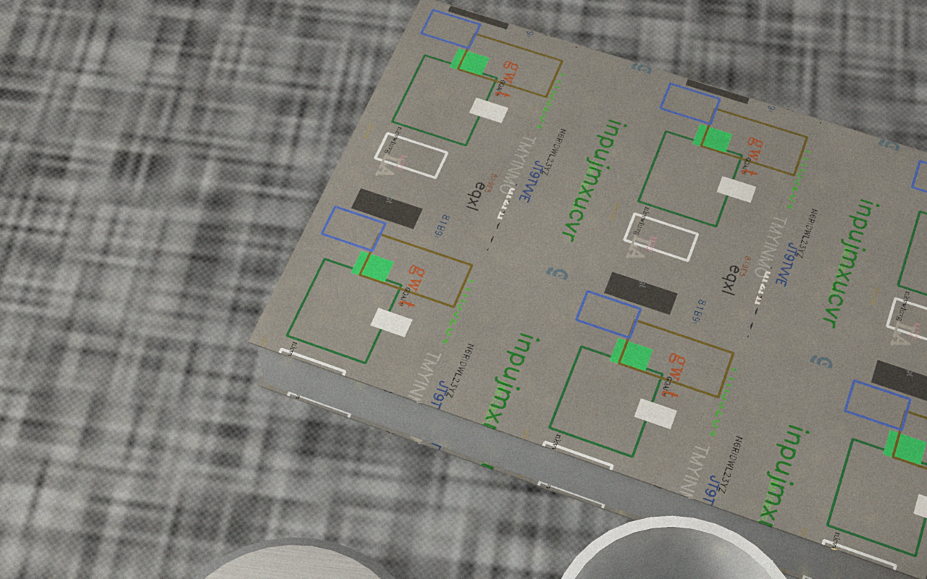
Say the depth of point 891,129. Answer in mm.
630 mm

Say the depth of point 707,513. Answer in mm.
530 mm

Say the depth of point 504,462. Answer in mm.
557 mm

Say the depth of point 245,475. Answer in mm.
560 mm

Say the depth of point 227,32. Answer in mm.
650 mm

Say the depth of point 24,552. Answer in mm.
546 mm

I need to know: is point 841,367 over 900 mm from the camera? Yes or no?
no

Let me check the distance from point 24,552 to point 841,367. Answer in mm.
273 mm

